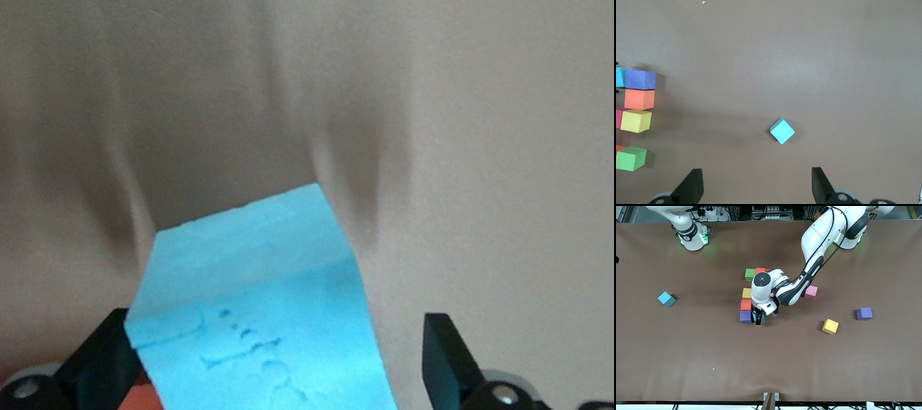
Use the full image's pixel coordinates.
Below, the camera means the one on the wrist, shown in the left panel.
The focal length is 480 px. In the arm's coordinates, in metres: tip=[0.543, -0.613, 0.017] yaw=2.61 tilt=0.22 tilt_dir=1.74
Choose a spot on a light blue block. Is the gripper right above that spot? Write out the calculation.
Light blue block: pixel (260, 338)
Spot straight below the gripper: (282, 337)
Error right in the image ≈ -0.008 m
Error up in the image ≈ 0.027 m
Image right, in the arm's axes = (cos(yaw), sin(yaw)) = (cos(2.61), sin(2.61)) = (-0.862, 0.507)
Image up, in the arm's axes = (-sin(yaw), cos(yaw)) = (-0.507, -0.862)
Move = error right × image right + error up × image up = -0.008 × (-0.862, 0.507) + 0.027 × (-0.507, -0.862) = (-0.007, -0.027) m
Goal = tip + move = (0.543, -0.613) + (-0.007, -0.027) = (0.536, -0.640) m
Length of the move = √((-0.007)² + (-0.027)²) = 0.028 m
Lined up (within 0.02 m)? 0.028 ≥ 0.02, so no
